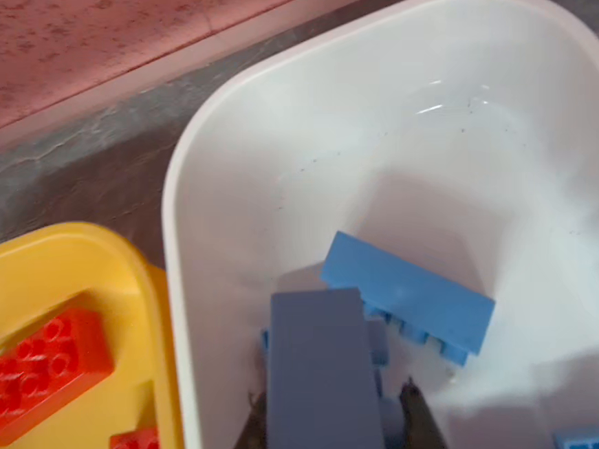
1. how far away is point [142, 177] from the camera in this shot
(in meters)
0.269 meters.
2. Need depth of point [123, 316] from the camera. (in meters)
0.246 meters.
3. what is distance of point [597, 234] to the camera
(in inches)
7.0 inches.
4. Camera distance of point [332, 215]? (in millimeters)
222 millimeters.
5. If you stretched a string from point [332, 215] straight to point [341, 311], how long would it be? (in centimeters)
13.3 centimeters.
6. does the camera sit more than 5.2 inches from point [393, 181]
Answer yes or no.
Yes.
